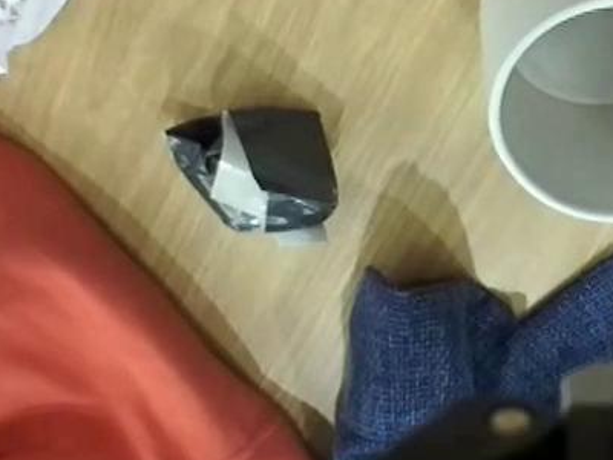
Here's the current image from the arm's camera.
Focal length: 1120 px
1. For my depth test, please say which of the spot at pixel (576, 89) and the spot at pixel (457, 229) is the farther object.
Farther: the spot at pixel (457, 229)
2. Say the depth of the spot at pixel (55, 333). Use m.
The camera is 0.545 m from the spot at pixel (55, 333).
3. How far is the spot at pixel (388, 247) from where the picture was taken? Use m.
0.545 m or so.
